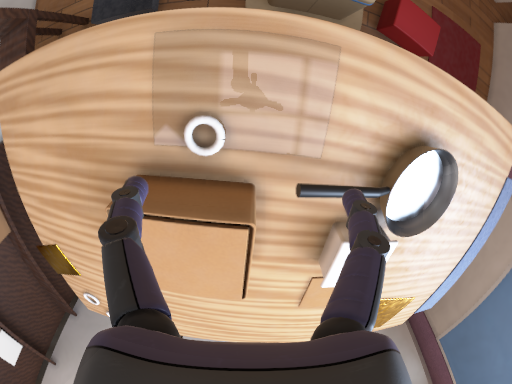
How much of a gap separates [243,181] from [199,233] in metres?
0.138

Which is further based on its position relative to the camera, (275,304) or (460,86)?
(275,304)

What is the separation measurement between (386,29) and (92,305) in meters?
1.986

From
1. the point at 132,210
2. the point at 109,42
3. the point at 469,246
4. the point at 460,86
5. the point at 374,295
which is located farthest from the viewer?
the point at 469,246

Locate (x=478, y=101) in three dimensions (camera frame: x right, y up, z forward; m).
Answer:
(0.541, 0.220, 0.280)

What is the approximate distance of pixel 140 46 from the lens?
25.9cm

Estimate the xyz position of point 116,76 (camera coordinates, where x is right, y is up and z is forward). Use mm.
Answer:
(-245, 203, 281)

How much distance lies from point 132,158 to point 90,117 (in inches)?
5.05

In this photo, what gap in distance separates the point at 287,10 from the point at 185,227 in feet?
2.898

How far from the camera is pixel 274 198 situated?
1.341 feet

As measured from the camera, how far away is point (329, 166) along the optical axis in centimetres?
37.5

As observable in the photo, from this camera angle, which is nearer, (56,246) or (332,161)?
(332,161)

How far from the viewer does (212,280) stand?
0.344 metres

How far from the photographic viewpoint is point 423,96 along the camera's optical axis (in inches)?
11.68

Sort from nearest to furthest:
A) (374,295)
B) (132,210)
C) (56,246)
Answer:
(374,295), (132,210), (56,246)

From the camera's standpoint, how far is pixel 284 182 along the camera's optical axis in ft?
1.284

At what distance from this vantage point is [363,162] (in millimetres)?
371

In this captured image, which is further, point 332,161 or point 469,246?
point 469,246

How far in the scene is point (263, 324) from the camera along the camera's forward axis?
0.685m

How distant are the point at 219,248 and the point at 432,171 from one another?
1.584 feet

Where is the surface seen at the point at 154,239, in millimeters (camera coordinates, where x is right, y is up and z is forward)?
(-156, -73, 298)

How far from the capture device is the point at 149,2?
0.653 metres

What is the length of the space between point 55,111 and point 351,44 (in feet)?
1.955
